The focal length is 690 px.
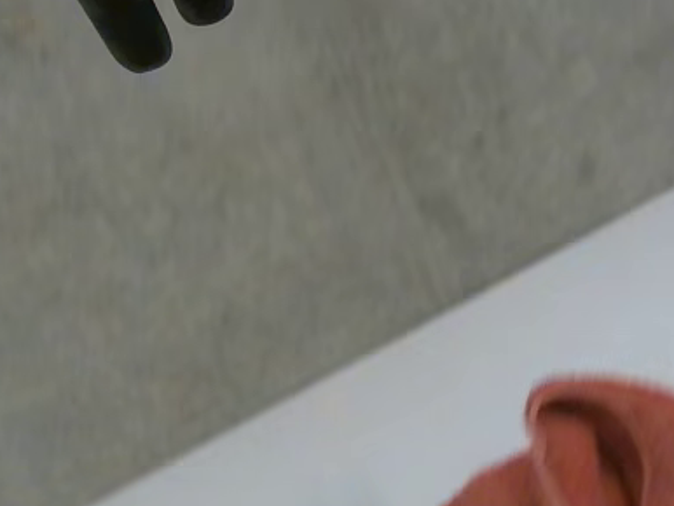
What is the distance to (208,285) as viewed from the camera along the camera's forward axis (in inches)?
25.75

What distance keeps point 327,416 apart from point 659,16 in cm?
56.6

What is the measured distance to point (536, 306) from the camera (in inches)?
25.25

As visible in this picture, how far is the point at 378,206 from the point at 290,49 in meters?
0.172

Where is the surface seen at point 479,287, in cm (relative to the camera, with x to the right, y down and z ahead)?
(15.3, 3.6, 72.6)

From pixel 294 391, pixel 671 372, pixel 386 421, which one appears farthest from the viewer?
pixel 294 391

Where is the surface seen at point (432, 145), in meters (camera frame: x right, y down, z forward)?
(0.097, -0.109, 0.686)

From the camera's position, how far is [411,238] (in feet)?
2.289

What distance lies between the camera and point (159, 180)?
62.8cm

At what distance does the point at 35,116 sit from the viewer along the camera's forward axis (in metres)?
0.594

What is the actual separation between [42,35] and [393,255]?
36.9 centimetres

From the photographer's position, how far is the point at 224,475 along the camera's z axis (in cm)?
59.6

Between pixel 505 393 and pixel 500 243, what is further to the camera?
pixel 500 243

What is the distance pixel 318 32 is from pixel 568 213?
1.100 ft

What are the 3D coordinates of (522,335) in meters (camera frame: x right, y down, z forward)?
(0.166, 0.074, 0.601)

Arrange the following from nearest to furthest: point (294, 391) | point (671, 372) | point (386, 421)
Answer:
point (671, 372) → point (386, 421) → point (294, 391)

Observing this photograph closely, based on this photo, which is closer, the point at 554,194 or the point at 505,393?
the point at 505,393

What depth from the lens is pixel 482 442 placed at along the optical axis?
0.484 m

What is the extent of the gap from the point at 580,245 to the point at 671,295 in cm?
17.5

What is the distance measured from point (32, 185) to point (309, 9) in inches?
11.33

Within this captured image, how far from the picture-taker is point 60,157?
23.79 inches

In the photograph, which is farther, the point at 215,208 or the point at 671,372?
the point at 215,208

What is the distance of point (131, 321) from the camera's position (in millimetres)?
643
